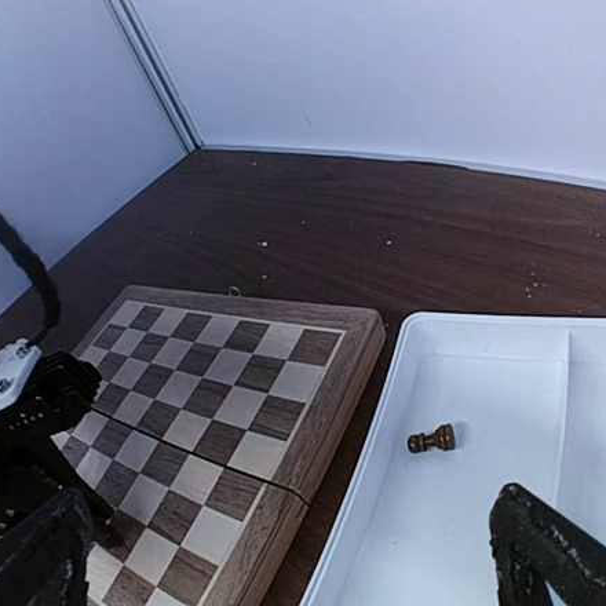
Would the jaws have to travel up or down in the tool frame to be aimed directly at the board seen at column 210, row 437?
To aim directly at the board seen at column 210, row 437, the end effector must shift, in its own frame, down.
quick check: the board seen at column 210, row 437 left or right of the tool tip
Aligning the TCP with the board seen at column 210, row 437 requires a shift to the left.
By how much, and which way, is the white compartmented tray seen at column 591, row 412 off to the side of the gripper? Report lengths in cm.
The lateral move that lines the hand up with the white compartmented tray is 18.0 centimeters to the right.
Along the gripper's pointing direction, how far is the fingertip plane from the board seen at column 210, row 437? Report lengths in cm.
The axial distance from the jaws to the board seen at column 210, row 437 is 16.6 centimeters.
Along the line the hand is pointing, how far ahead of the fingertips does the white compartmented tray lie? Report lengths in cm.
Depth-wise, along the approach, the white compartmented tray lies in front of the fingers by 11.3 centimeters.
